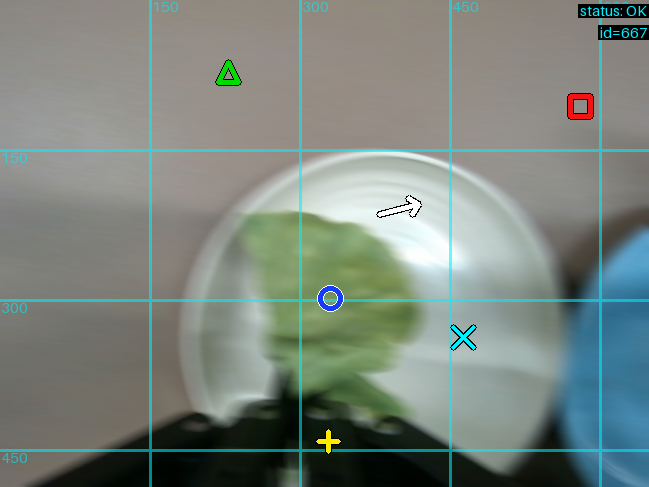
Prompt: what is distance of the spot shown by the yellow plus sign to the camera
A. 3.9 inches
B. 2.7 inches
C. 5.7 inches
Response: A

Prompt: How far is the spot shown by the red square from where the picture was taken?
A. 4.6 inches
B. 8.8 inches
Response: B

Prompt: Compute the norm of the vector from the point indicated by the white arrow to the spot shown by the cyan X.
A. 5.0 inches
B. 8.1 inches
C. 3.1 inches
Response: C

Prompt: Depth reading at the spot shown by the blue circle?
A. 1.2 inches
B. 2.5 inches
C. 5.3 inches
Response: C

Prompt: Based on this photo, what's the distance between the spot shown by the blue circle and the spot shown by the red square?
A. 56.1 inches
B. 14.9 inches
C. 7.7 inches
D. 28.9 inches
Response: C

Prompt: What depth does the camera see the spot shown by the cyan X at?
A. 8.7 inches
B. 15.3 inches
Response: A

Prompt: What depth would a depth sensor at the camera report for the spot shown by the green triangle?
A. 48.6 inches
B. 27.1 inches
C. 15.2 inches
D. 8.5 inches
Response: D

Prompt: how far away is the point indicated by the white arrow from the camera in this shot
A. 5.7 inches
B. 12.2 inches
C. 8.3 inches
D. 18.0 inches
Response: C

